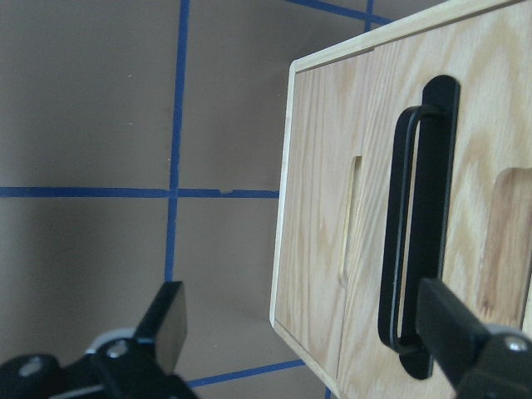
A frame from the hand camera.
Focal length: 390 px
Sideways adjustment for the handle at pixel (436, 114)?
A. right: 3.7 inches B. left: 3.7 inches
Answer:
A
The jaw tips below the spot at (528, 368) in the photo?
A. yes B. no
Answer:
B
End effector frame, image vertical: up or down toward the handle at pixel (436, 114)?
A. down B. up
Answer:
B
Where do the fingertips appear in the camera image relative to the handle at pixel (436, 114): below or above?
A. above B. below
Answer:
B
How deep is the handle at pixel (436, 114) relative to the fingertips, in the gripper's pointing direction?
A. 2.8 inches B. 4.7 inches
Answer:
B
